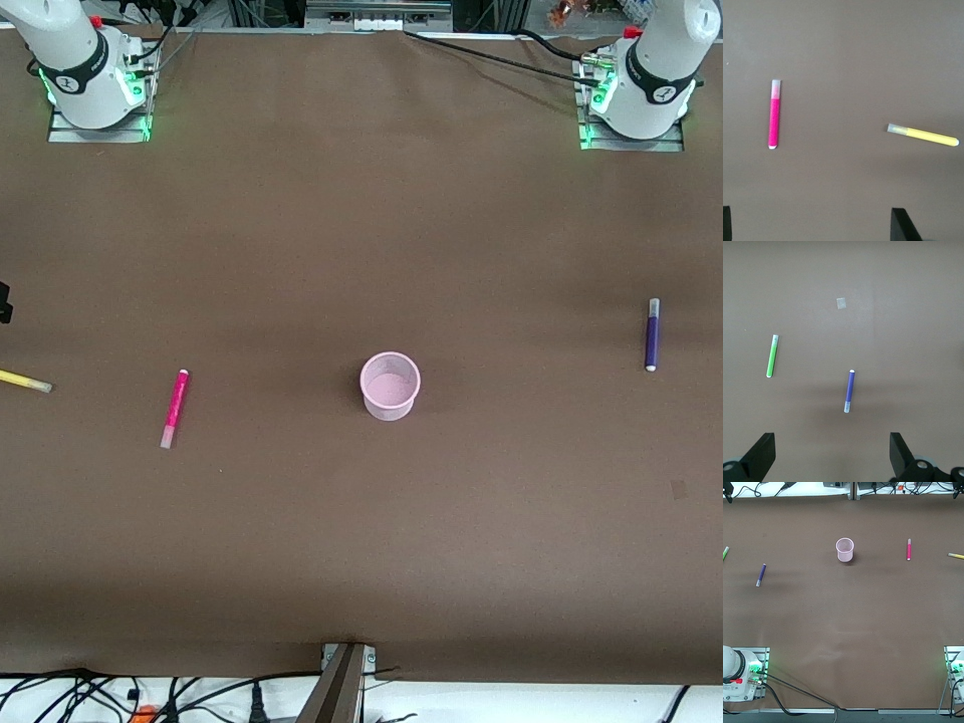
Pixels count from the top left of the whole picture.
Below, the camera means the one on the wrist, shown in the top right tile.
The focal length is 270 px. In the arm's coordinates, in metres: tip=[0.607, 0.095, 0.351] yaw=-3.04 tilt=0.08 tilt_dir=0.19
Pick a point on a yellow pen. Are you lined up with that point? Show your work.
Yellow pen: at (922, 136)
Spot straight below the gripper: (840, 123)
Error right in the image ≈ 0.152 m
Error up in the image ≈ -0.021 m
Image right, in the arm's axes = (cos(yaw), sin(yaw)) = (cos(-3.04), sin(-3.04)) = (-0.995, -0.101)
Image up, in the arm's axes = (-sin(yaw), cos(yaw)) = (0.101, -0.995)
Move = error right × image right + error up × image up = 0.152 × (-0.995, -0.101) + (-0.021) × (0.101, -0.995) = (-0.153, 0.006) m
Target = tip + move = (0.607, 0.095) + (-0.153, 0.006) = (0.454, 0.101) m
Distance to move = √((-0.153)² + 0.006²) = 0.153 m
Lined up (within 0.02 m)? 0.153 ≥ 0.02, so no
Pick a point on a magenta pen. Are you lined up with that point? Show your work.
Magenta pen: at (775, 113)
Spot straight below the gripper: (840, 123)
Error right in the image ≈ -0.122 m
Error up in the image ≈ 0.022 m
Image right, in the arm's axes = (cos(yaw), sin(yaw)) = (cos(-3.04), sin(-3.04)) = (-0.995, -0.101)
Image up, in the arm's axes = (-sin(yaw), cos(yaw)) = (0.101, -0.995)
Move = error right × image right + error up × image up = -0.122 × (-0.995, -0.101) + 0.022 × (0.101, -0.995) = (0.124, -0.010) m
Target = tip + move = (0.607, 0.095) + (0.124, -0.010) = (0.731, 0.085) m
Distance to move = √(0.124² + (-0.010)²) = 0.124 m
Lined up (within 0.02 m)? 0.124 ≥ 0.02, so no
